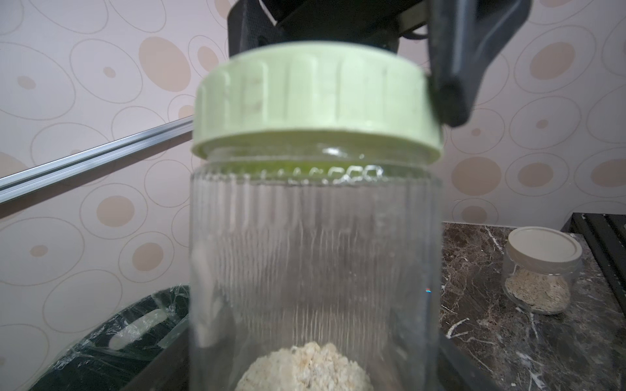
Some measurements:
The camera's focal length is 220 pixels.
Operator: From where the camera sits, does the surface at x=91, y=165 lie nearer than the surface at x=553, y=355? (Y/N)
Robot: N.
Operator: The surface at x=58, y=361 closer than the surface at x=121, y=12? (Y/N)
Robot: Y.
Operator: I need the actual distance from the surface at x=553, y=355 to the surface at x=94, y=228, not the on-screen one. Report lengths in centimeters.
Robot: 78.3
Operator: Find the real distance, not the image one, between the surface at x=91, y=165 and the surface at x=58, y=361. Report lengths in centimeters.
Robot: 28.9
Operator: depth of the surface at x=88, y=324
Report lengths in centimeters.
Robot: 41.1
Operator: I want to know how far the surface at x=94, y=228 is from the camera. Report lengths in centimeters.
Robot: 41.5
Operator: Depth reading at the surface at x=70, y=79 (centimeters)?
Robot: 38.3
